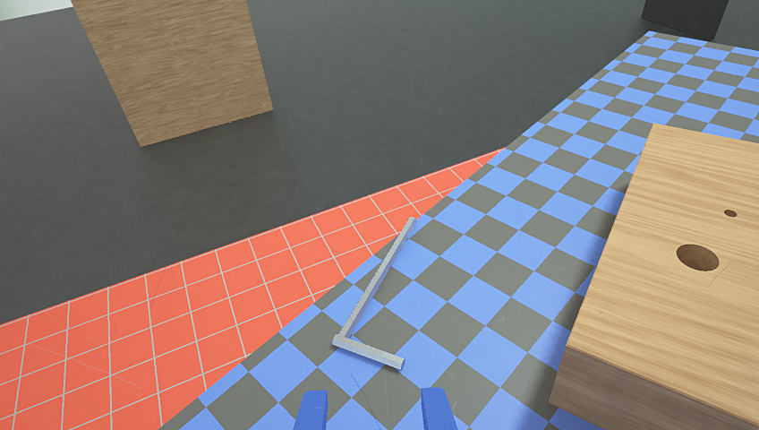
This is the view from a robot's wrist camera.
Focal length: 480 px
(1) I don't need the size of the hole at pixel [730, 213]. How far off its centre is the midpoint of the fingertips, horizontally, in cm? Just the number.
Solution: 15.3
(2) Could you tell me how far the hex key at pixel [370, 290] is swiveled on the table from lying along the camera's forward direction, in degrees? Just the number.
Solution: 29
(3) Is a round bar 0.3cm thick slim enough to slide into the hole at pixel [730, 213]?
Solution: Yes.
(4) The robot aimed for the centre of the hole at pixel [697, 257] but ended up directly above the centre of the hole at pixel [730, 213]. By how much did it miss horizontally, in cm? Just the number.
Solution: 3.2
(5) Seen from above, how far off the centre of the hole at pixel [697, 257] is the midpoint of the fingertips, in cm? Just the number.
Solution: 12.3
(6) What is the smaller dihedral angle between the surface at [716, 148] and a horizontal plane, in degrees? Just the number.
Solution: 0
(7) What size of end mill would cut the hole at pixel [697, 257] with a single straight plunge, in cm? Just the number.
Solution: 1.3
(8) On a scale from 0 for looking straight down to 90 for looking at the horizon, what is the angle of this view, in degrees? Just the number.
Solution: 49
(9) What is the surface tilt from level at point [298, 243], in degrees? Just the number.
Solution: 0
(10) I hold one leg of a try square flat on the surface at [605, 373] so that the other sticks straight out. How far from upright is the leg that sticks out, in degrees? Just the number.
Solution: 90
